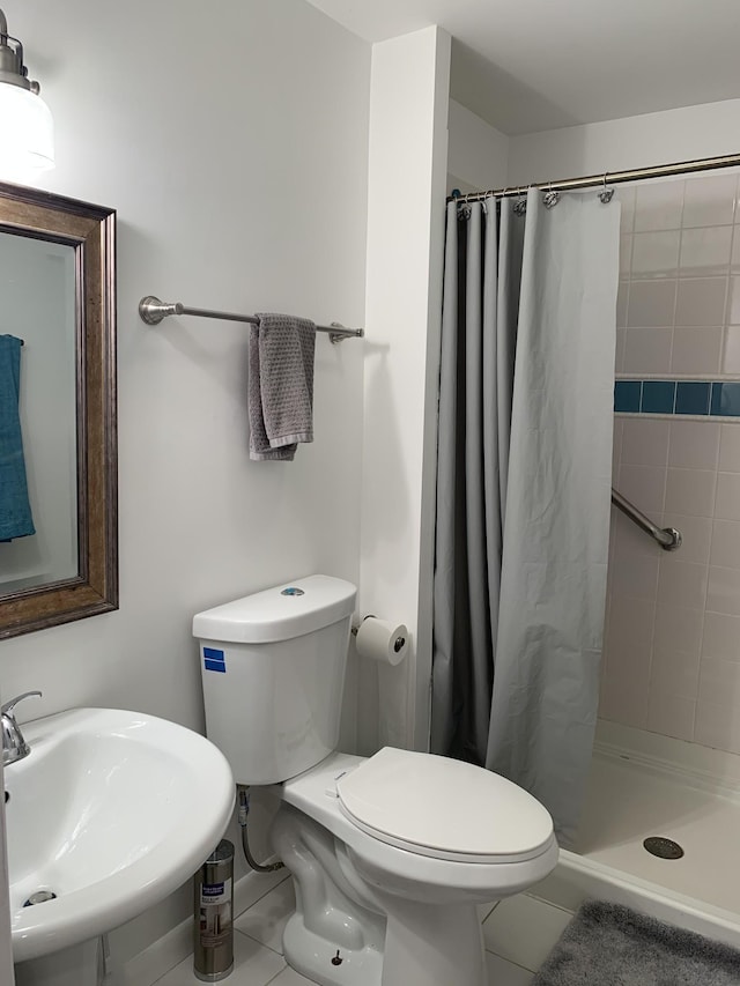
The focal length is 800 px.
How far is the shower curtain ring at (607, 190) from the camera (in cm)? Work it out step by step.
Endpoints: (609, 172), (604, 204)
True size ~ 8.1 cm
Size in pixels = sqrt((609 - 604)**2 + (204 - 172)**2) = 32 px
Depth = focal length * true size / size in pixels = 800 * 8.1 / 32 = 202.5 cm
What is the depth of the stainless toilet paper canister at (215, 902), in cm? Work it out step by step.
Endpoints: (221, 840), (220, 980)
True size ~ 30.6 cm
Size in pixels = sqrt((221 - 220)**2 + (980 - 840)**2) = 140 px
Depth = focal length * true size / size in pixels = 800 * 30.6 / 140 = 174.9 cm
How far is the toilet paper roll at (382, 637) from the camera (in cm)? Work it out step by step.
Endpoints: (355, 633), (408, 648)
True size ~ 14.4 cm
Size in pixels = sqrt((408 - 355)**2 + (648 - 633)**2) = 55 px
Depth = focal length * true size / size in pixels = 800 * 14.4 / 55 = 209.5 cm
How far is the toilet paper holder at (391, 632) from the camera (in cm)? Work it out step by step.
Endpoints: (351, 634), (408, 634)
True size ~ 15.1 cm
Size in pixels = 408 - 351 = 57 px
Depth = focal length * true size / size in pixels = 800 * 15.1 / 57 = 211.9 cm
